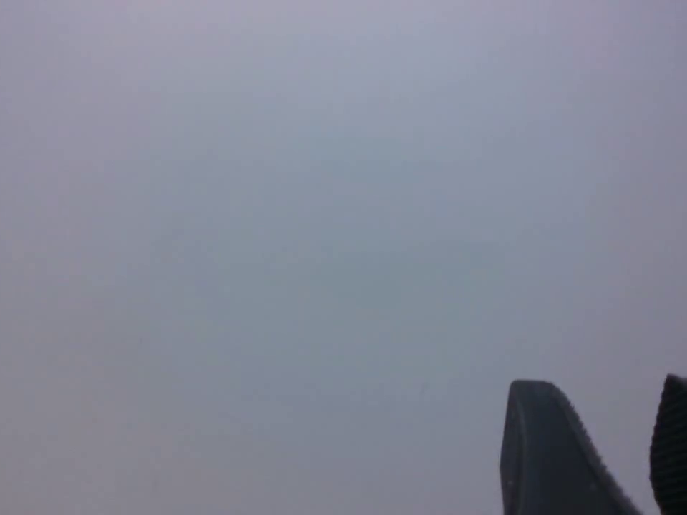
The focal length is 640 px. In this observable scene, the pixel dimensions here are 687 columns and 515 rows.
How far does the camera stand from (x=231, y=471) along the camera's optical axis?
0.386m

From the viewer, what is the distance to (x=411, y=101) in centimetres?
39.5

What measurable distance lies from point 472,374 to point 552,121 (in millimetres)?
163

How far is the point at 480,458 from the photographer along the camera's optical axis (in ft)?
1.279

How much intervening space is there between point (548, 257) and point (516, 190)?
0.046 meters

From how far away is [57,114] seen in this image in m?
0.388

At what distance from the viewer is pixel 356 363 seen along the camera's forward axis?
1.276ft

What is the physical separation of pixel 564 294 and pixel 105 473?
0.295m

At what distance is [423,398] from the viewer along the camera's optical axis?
0.390m

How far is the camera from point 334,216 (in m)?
0.391

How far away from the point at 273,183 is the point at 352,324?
9.8 cm

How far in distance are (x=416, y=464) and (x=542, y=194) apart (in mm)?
182

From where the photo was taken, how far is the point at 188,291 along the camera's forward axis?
38.7 centimetres

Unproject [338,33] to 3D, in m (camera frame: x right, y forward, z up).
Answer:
(-0.003, 0.395, 0.136)

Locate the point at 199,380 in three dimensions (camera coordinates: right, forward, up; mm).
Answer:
(-86, 386, -74)

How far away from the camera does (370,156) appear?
0.393 metres

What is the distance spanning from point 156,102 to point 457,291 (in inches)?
8.39

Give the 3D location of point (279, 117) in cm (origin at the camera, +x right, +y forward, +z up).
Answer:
(-3.9, 39.2, 8.4)
